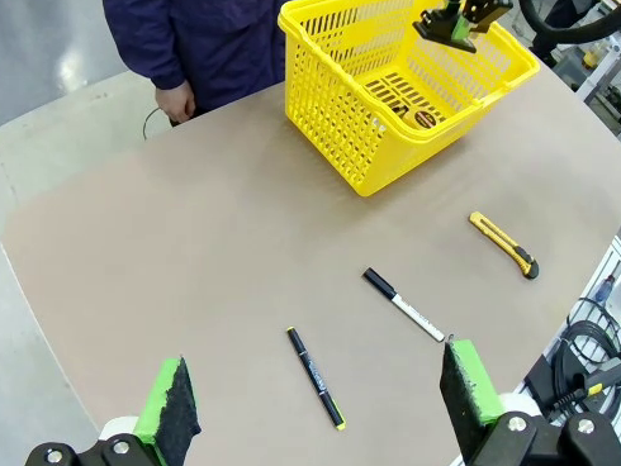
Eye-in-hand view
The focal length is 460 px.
1. Is the surface at (x=374, y=142) farther from the camera than the surface at (x=260, y=172), or is it the other way around? Answer in a sentence.
The surface at (x=260, y=172) is farther.
2. I need to know: is the surface at (x=373, y=294) nearer the camera than the surface at (x=31, y=142) is?
Yes
3. the camera and the surface at (x=513, y=257) less than 120 cm apart?
Yes
